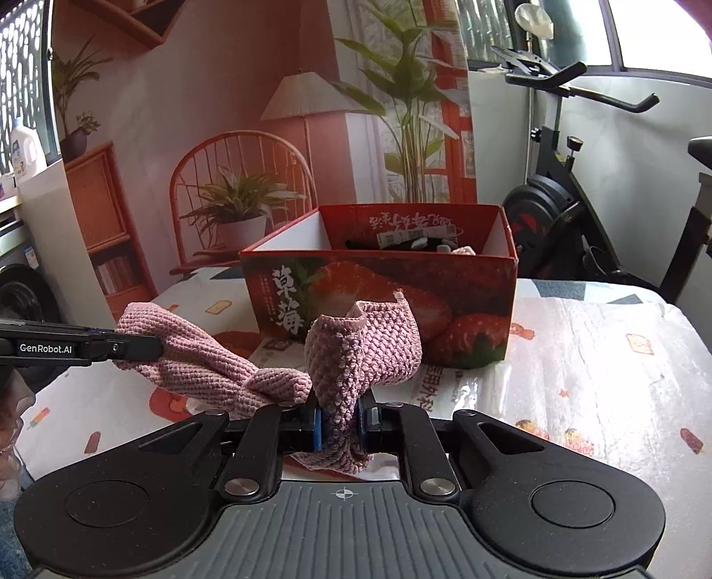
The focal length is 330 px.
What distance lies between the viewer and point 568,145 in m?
0.73

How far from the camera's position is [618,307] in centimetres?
38.1

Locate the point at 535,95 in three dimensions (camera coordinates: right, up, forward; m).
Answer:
(0.850, 0.940, 1.033)

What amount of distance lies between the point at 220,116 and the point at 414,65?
1.816 feet

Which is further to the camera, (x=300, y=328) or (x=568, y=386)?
(x=300, y=328)

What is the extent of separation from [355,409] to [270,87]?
2.906 ft

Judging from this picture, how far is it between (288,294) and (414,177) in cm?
68.4

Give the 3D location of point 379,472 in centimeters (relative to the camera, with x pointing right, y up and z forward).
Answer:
(2.9, -12.0, 22.6)

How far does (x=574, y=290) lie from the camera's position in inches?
17.73

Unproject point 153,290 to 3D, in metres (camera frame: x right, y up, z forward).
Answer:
(-0.581, 0.064, 0.915)

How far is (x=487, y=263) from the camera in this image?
0.27 metres

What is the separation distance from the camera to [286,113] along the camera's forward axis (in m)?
0.76

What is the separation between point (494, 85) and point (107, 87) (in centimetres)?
140.6

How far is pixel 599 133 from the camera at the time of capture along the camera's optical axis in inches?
31.45

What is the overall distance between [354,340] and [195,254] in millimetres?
923

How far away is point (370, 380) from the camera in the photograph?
4.50 inches

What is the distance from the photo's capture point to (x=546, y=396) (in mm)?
280

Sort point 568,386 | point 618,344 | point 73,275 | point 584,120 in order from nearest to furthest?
point 568,386
point 618,344
point 584,120
point 73,275

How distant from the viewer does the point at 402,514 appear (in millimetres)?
50

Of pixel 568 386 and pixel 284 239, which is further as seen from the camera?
pixel 284 239

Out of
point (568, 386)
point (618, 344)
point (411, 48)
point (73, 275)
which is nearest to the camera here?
point (568, 386)

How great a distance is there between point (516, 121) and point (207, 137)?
1.24 metres

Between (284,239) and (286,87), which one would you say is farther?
(286,87)
